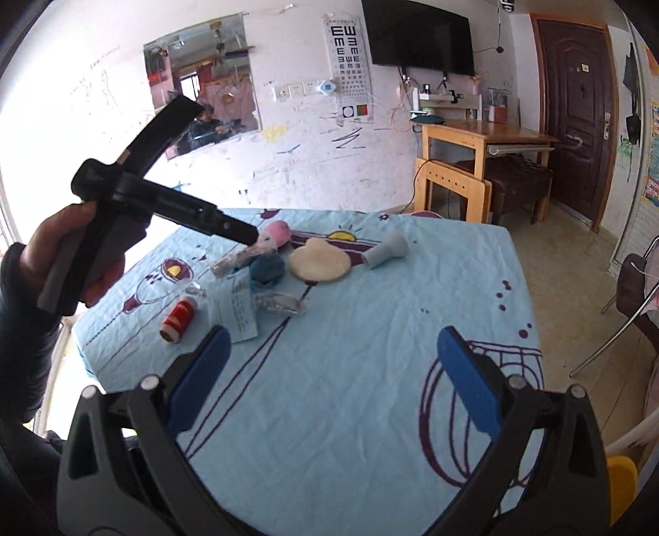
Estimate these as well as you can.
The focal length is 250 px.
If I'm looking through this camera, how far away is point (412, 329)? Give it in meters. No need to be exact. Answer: 0.20 meters
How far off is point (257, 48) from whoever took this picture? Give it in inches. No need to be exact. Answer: 39 inches
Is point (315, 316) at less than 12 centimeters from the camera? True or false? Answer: False
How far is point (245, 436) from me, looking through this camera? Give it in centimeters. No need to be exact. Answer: 14 centimeters
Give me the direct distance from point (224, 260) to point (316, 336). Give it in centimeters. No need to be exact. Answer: 13 centimeters
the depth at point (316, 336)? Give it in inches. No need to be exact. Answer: 8 inches
